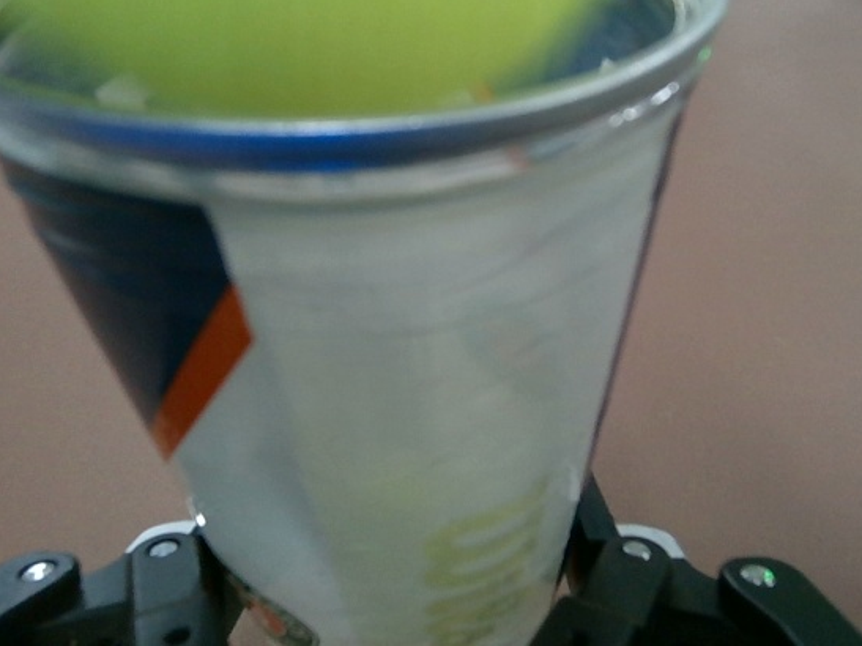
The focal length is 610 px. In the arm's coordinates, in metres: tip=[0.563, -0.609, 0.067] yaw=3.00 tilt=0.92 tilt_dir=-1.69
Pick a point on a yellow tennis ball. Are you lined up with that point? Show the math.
Yellow tennis ball: pixel (241, 0)
Spot straight below the gripper: (434, 599)
Error right in the picture ~ -0.020 m
Error up in the picture ~ 0.026 m
Picture right, in the arm's axes = (cos(yaw), sin(yaw)) = (cos(3.00), sin(3.00)) = (-0.990, 0.141)
Picture up, in the arm's axes = (-sin(yaw), cos(yaw)) = (-0.141, -0.990)
Move = error right * picture right + error up * picture up = -0.020 * (-0.990, 0.141) + 0.026 * (-0.141, -0.990) = (0.016, -0.029) m
Target = tip + move = (0.563, -0.609) + (0.016, -0.029) = (0.579, -0.638) m
Distance to move = sqrt(0.016**2 + (-0.029)**2) = 0.033 m
Lined up (within 0.02 m)? 0.033 >= 0.02, so no
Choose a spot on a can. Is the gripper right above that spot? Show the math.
Can: pixel (358, 319)
Spot straight below the gripper: (434, 599)
Error right in the picture ~ 0.003 m
Error up in the picture ~ -0.029 m, ignoring height (the point only appears above the landing spot because of the viewpoint)
Picture right, in the arm's axes = (cos(yaw), sin(yaw)) = (cos(3.00), sin(3.00)) = (-0.990, 0.141)
Picture up, in the arm's axes = (-sin(yaw), cos(yaw)) = (-0.141, -0.990)
Move = error right * picture right + error up * picture up = 0.003 * (-0.990, 0.141) + (-0.029) * (-0.141, -0.990) = (0.001, 0.029) m
Target = tip + move = (0.563, -0.609) + (0.001, 0.029) = (0.564, -0.580) m
Distance to move = sqrt(0.001**2 + 0.029**2) = 0.029 m
Lined up (within 0.02 m)? 0.029 >= 0.02, so no
